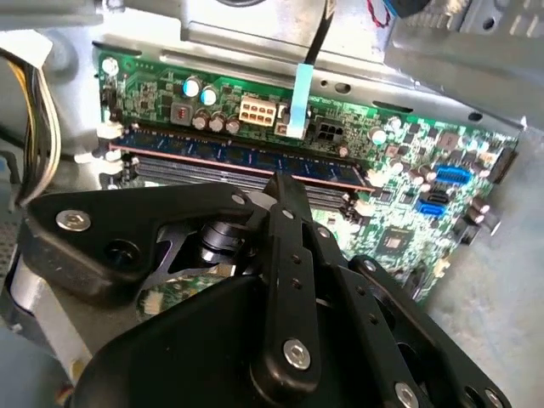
**Roughly how much farther back than the spot at (356, 320) is the spot at (189, 44)?
A) 4.2cm
B) 10.0cm
C) 6.5cm**
B

**Which is closer to the camera if you compare the spot at (283, 90) and the spot at (516, 45)?
A) the spot at (283, 90)
B) the spot at (516, 45)**
B

**How far away from the viewer does the spot at (238, 60) sit?
A) 3.9cm
B) 1.8cm
C) 18.5cm
D) 8.4cm**
C

**In this picture, how far from the camera is the spot at (188, 81)?
A) 33.9cm
B) 67.1cm
C) 132.7cm
D) 17.1cm**
D

**How far does the spot at (214, 354) lie from the point of view of this shot?
A) 3.1cm
B) 1.5cm
C) 6.3cm**
C

**Based on this photo, what's the distance between the spot at (238, 60) and the spot at (516, 45)?
A) 13.2cm
B) 21.3cm**
A

